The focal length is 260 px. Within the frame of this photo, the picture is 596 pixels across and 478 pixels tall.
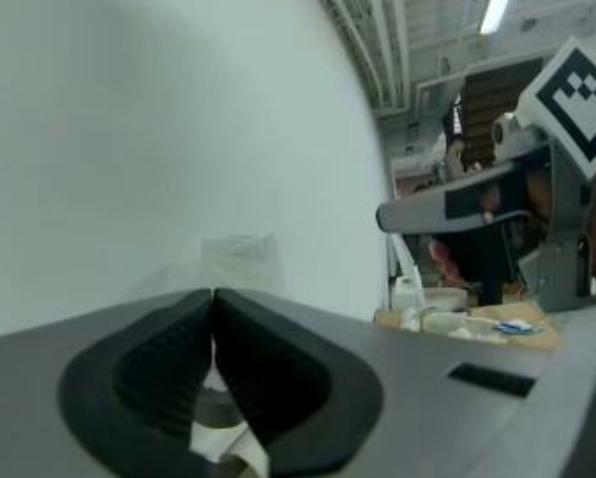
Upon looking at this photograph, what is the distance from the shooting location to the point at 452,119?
11.859ft

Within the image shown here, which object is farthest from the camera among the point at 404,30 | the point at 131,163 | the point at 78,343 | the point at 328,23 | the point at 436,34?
the point at 436,34

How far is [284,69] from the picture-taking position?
19.06 inches

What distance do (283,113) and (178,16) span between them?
10.63 inches

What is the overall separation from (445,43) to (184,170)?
315.9 centimetres

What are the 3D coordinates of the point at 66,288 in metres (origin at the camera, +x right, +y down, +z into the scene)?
(-0.133, 0.040, 0.125)

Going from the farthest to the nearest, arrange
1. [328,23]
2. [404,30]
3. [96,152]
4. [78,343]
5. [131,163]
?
1. [404,30]
2. [328,23]
3. [131,163]
4. [96,152]
5. [78,343]

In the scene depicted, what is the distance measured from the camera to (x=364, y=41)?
1836mm

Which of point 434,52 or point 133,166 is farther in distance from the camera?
point 434,52

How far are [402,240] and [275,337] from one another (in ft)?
8.024

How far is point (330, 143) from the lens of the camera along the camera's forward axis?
77.6cm

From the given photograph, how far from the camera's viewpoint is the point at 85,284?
137mm

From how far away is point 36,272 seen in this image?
0.349 ft

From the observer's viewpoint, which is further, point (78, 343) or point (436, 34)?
point (436, 34)

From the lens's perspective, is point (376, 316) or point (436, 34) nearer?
point (376, 316)

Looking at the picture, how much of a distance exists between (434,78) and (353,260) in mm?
3056

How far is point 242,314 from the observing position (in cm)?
9.5

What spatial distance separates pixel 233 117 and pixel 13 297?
291 mm

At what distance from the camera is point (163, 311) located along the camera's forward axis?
0.278 ft

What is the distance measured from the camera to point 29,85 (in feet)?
0.276

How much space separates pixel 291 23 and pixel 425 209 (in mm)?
697

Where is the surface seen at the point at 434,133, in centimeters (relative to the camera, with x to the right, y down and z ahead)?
(241.2, -163.8, 434.4)

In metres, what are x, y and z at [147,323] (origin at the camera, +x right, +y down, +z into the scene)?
(-0.044, 0.029, 0.075)
